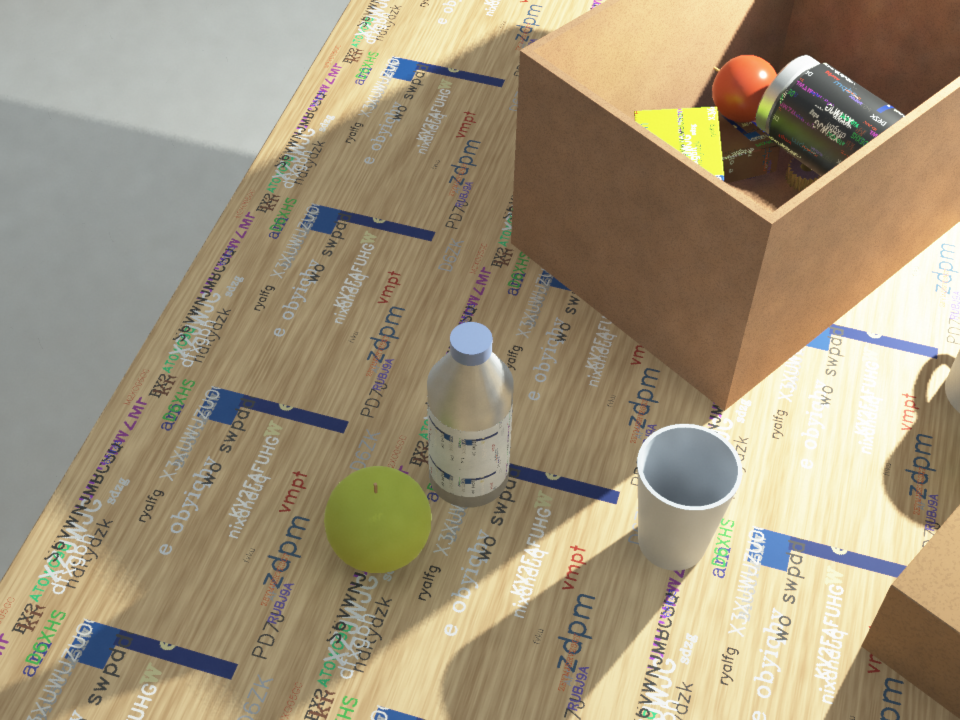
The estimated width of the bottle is 6 centimetres.
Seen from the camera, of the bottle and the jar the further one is the jar.
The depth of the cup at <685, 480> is 105 centimetres.
